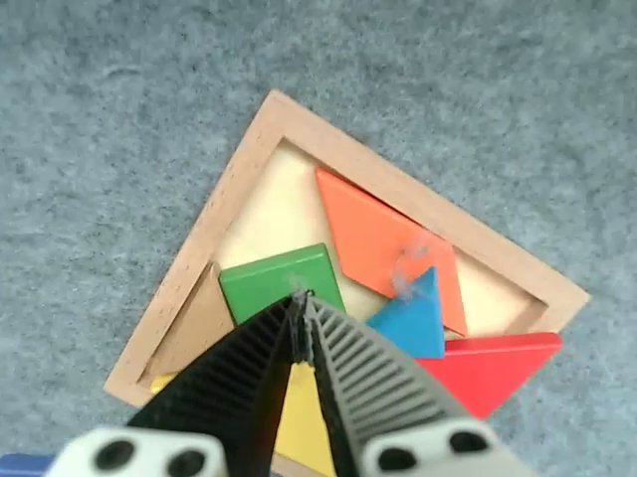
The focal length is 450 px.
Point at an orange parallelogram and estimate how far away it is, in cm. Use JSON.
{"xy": [383, 238], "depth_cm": 13.9}
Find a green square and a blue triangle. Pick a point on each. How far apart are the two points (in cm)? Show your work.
Green square: pixel (266, 280), depth: about 14.2 cm
Blue triangle: pixel (414, 318), depth: about 13.6 cm
Gap across the image: about 4.7 cm
Depth gap = 14.2 - 13.6 = 0.6 cm
Straight-line distance = sqrt(gap across the image^2 + depth gap^2) = sqrt(4.7^2 + 0.6^2) = 4.7 cm
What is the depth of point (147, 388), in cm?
16.0
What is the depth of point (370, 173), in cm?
13.2
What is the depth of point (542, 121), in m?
0.134
